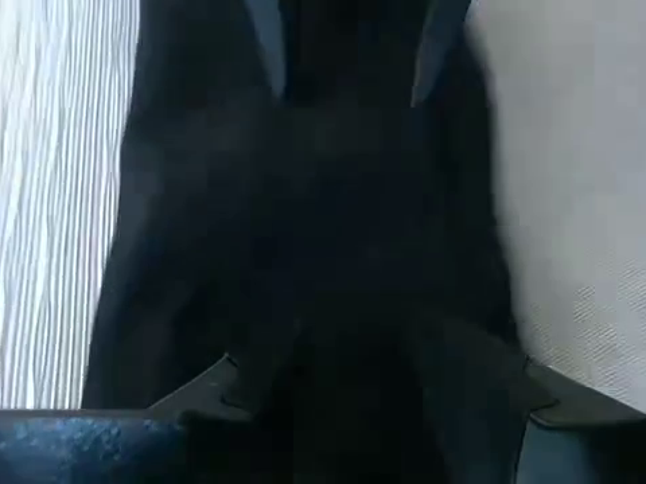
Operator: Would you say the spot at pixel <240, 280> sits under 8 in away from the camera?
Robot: yes
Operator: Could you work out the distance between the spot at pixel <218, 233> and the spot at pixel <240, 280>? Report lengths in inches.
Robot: 0.7 in
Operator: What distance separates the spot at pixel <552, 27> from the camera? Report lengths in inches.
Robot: 7.8 in
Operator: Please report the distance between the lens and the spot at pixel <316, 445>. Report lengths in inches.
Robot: 4.7 in
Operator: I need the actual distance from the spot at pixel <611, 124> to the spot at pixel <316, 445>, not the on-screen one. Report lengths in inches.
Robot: 6.7 in
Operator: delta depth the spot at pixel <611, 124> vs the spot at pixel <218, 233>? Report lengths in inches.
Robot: 1.4 in
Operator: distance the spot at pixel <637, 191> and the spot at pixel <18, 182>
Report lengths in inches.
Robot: 9.3 in
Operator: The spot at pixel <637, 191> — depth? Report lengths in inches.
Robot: 6.6 in
